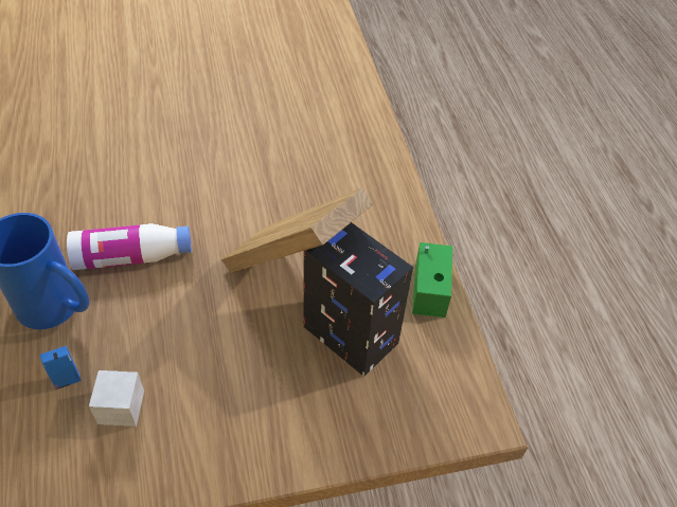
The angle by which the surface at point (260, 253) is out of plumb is 0°.
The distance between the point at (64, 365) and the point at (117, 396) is 65 mm.
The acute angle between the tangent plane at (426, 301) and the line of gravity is 0°.
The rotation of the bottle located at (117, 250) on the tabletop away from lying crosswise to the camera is 9°.
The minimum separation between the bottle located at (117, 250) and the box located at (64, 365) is 121 mm.
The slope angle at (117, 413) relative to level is 89°.
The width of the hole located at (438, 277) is 11 mm.
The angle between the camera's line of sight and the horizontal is 52°.
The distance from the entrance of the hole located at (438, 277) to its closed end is 8 mm.
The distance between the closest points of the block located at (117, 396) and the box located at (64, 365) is 28 mm.
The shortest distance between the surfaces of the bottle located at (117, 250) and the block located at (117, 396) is 144 mm.
